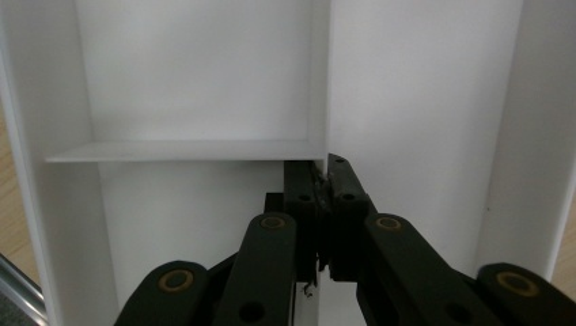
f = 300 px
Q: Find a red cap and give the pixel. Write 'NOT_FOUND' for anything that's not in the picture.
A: NOT_FOUND
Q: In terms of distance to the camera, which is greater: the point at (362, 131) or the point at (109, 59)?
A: the point at (362, 131)
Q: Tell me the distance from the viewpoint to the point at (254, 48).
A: 0.141 m
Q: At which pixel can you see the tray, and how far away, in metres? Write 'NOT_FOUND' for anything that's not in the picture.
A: (197, 67), 0.141 m
